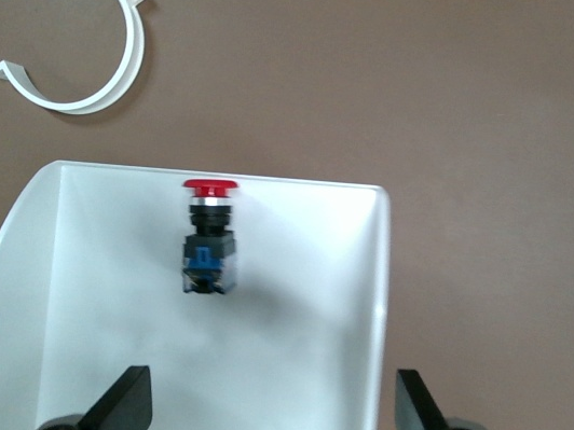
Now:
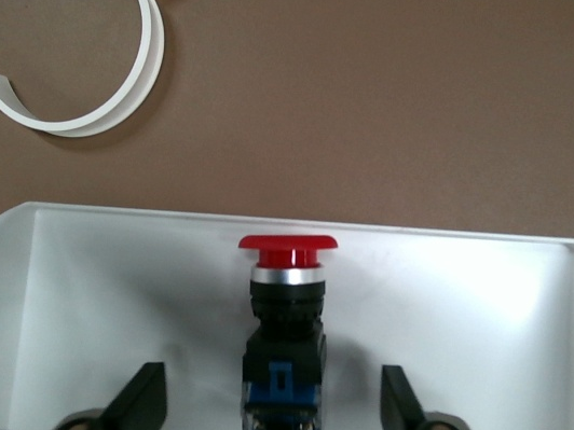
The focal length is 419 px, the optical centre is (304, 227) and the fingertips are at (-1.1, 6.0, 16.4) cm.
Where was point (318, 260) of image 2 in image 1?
[228, 194]
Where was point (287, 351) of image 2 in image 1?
[206, 241]
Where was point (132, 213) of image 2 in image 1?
[123, 168]
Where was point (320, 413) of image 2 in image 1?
[224, 275]
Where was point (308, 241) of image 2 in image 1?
[220, 183]
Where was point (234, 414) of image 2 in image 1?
[179, 275]
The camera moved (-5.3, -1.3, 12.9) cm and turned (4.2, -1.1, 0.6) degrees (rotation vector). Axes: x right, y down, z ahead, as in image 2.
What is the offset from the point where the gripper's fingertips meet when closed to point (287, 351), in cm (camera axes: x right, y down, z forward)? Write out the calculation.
In image 1: (206, 241)
Lens distortion: small
Without the rotation = (206, 241) rotated by (-4.2, 1.1, -0.6) degrees = (214, 273)
Disparity in y = 273 - 351 = -78 px
Pixels from centre = 273 - 227 = 46 px
Depth = (focal length * move down - pixels from centre * move ahead) / disparity = (419 * (-1.3) - 46 * 12.9) / (-78) = (-544.7 - 593.4) / (-78) = -1138.1 / (-78) = 14.6 cm
Right of the camera = (x - centre x) * depth / focal length = (287 - 304) * 14.6 / 419 = -0.6 cm
Down from the camera = (y - centre y) * depth / focal length = (351 - 227) * 14.6 / 419 = 4.3 cm
Offset = (right, down, depth) - fingertips = (-0.6, 4.3, 14.6) - (-1.1, 6.0, 16.4) = (0.5, -1.7, -1.8) cm
Would the fingertips close on that exact spot? no
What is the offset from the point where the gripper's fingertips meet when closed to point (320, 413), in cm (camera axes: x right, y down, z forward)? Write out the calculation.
In image 1: (224, 275)
Lens distortion: small
Without the rotation = (224, 275) rotated by (-4.2, 1.1, -0.6) degrees = (232, 307)
Disparity in y = 307 - 413 = -106 px
Pixels from centre = 307 - 227 = 80 px
Depth = (focal length * move down - pixels from centre * move ahead) / disparity = (419 * (-1.3) - 80 * 12.9) / (-106) = (-544.7 - 1032) / (-106) = -1576.7 / (-106) = 14.9 cm
Right of the camera = (x - centre x) * depth / focal length = (320 - 304) * 14.9 / 419 = 0.6 cm
Down from the camera = (y - centre y) * depth / focal length = (413 - 227) * 14.9 / 419 = 6.6 cm
Offset = (right, down, depth) - fingertips = (0.6, 6.6, 14.9) - (-1.1, 6.0, 16.4) = (1.7, 0.6, -1.5) cm
Would the fingertips close on that exact spot? yes
